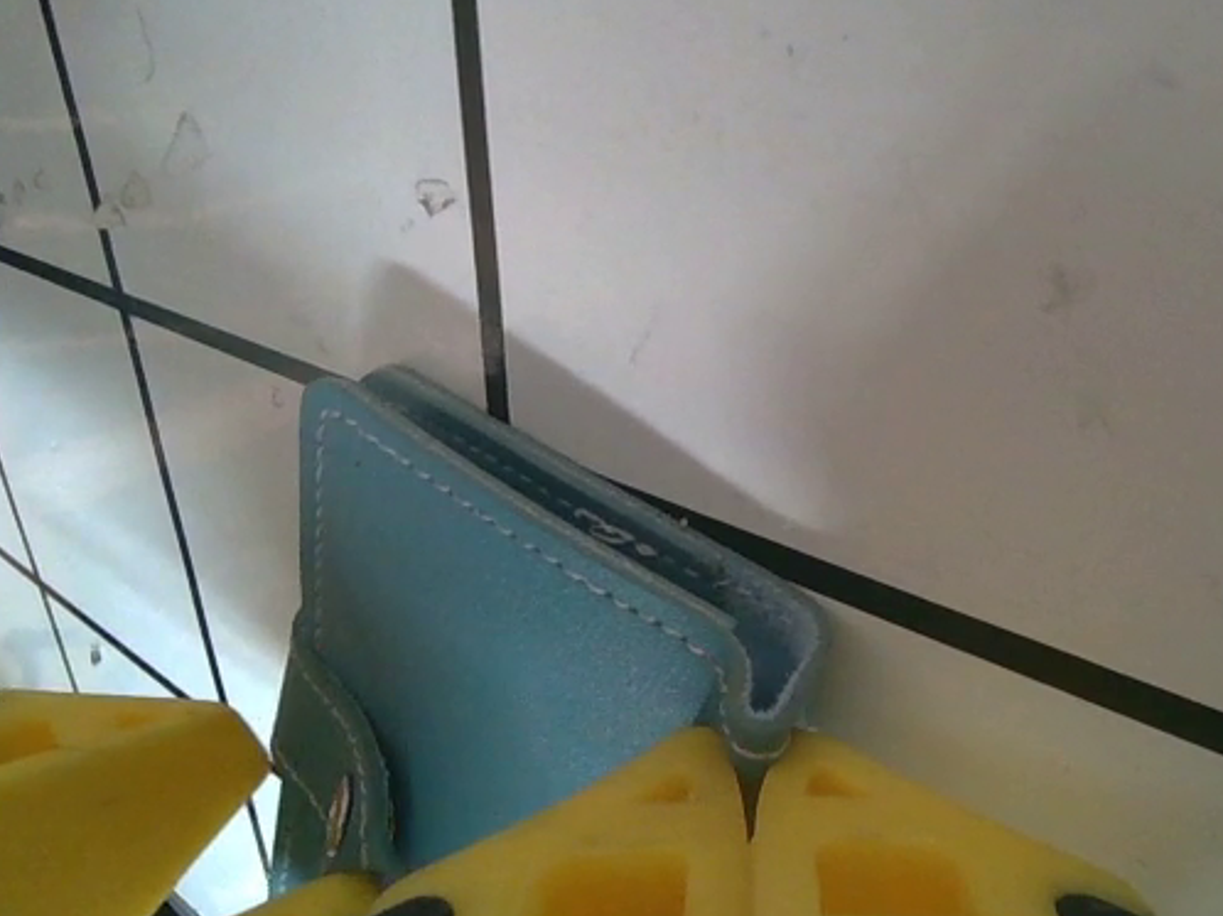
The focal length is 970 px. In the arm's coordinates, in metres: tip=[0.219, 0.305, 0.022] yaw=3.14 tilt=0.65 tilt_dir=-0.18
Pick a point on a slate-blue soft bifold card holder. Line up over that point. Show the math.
Slate-blue soft bifold card holder: at (509, 624)
Going straight down, the gripper lands at: (819, 728)
Offset right in the image ~ -0.029 m
Offset up in the image ~ 0.011 m
Image right, in the arm's axes = (cos(yaw), sin(yaw)) = (cos(3.14), sin(3.14)) = (-1.000, 0.002)
Image up, in the arm's axes = (-sin(yaw), cos(yaw)) = (-0.002, -1.000)
Move = offset right * image right + offset up * image up = -0.029 * (-1.000, 0.002) + 0.011 * (-0.002, -1.000) = (0.029, -0.011) m
Target = tip + move = (0.219, 0.305) + (0.029, -0.011) = (0.248, 0.294) m
Length of the move = sqrt(0.029**2 + (-0.011)**2) = 0.031 m
Lined up before moving (within 0.02 m)? 0.031 >= 0.02, so no
